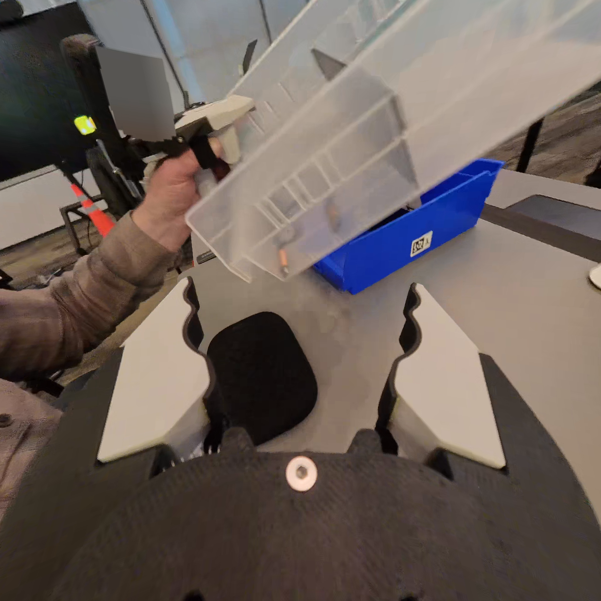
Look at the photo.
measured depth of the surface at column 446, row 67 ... 13 centimetres
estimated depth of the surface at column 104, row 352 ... 163 centimetres
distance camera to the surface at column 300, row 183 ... 16 centimetres
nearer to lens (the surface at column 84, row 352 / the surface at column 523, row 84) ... the surface at column 523, row 84
